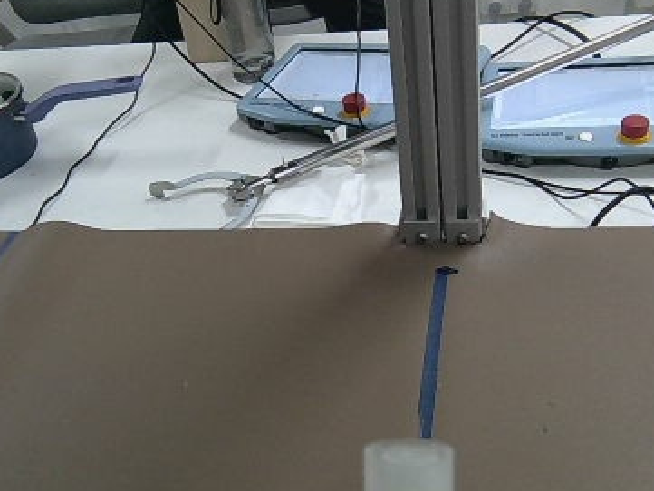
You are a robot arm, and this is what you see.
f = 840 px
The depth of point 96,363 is 62 cm.
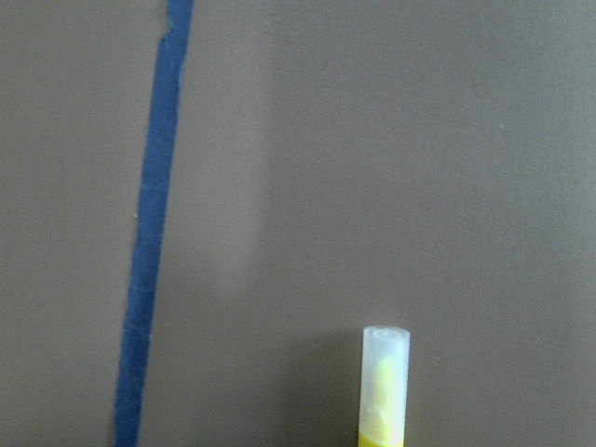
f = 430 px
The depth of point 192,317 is 15 cm.
